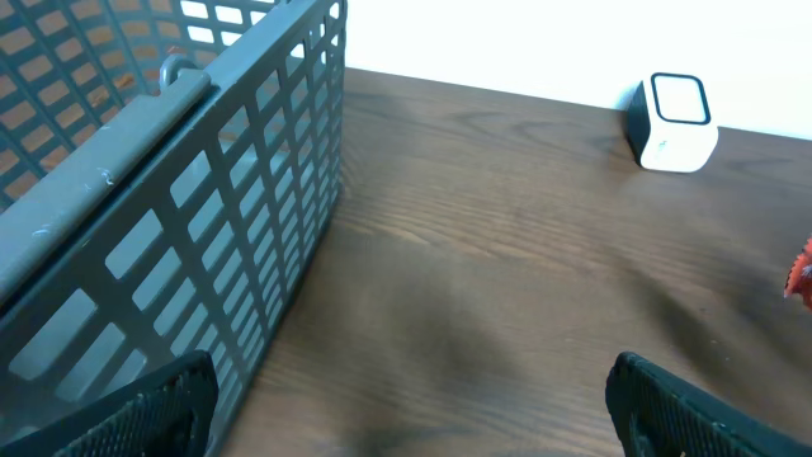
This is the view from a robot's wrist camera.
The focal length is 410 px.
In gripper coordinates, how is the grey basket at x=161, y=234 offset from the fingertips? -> Left by 9.4 cm, up by 0.2 cm, forward by 6.8 cm
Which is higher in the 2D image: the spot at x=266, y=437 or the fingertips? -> The fingertips
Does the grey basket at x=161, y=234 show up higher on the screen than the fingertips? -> Yes
